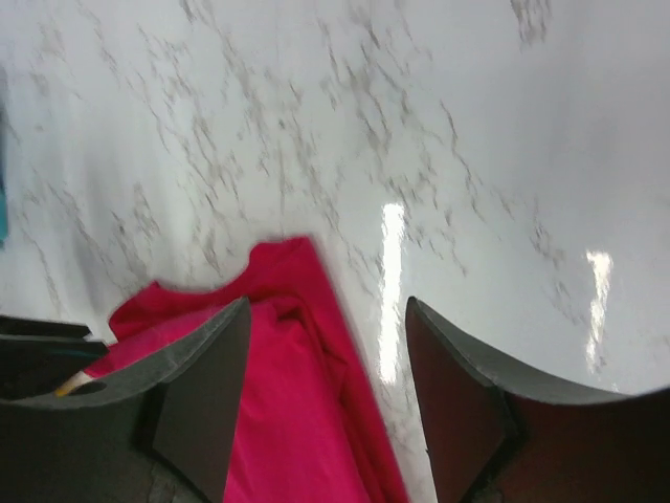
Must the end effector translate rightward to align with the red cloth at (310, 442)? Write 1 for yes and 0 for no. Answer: 0
